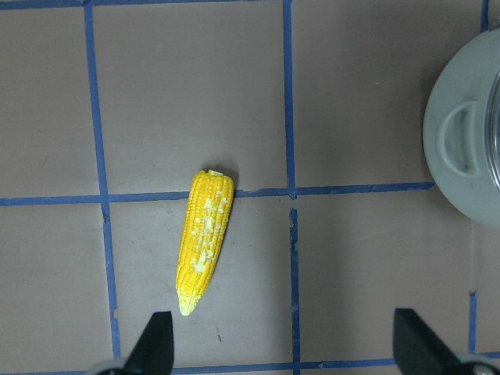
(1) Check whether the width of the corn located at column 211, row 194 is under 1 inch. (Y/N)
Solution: N
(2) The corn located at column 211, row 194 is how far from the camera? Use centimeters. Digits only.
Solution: 41.5
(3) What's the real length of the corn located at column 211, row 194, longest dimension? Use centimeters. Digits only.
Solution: 18.2
